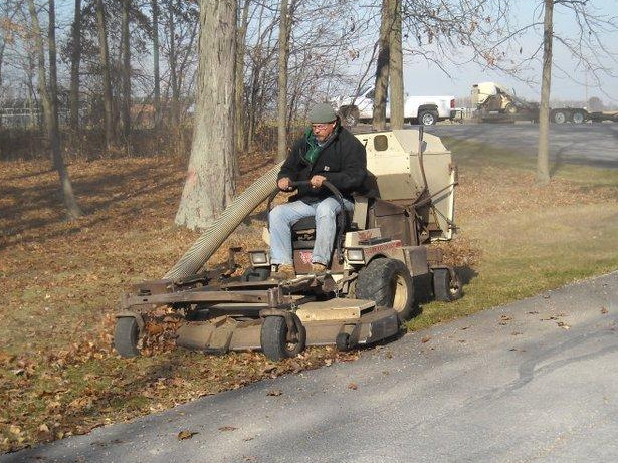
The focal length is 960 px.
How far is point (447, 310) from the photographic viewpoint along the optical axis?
10756 mm

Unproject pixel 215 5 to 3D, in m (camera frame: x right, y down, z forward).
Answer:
(-1.62, -3.92, 16.67)

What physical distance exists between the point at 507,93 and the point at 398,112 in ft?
103

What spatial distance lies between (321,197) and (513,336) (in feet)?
7.89

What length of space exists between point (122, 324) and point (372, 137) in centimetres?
395

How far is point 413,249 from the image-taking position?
10486mm

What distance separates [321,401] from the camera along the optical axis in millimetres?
7167

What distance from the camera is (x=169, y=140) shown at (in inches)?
1436

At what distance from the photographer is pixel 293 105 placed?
34.1 meters

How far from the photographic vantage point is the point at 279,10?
2528cm

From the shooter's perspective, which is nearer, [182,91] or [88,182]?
[88,182]

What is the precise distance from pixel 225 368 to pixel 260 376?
20.5 inches

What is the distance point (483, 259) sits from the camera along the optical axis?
14.8 meters

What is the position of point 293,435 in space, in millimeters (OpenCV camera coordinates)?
(-100, 1355, 6384)

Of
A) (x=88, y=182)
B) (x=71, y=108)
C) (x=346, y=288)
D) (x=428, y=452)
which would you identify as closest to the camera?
(x=428, y=452)

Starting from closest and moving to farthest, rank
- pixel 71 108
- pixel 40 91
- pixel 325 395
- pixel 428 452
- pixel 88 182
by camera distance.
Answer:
1. pixel 428 452
2. pixel 325 395
3. pixel 40 91
4. pixel 88 182
5. pixel 71 108

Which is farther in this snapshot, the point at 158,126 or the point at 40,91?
the point at 158,126

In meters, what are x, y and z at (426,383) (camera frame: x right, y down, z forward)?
(0.92, 1.19, 7.50)

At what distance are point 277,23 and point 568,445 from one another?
91.9ft

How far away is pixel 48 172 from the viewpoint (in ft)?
104

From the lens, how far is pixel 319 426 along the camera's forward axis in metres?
6.55

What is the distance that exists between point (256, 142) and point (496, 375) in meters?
27.9

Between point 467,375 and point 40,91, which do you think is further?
point 40,91
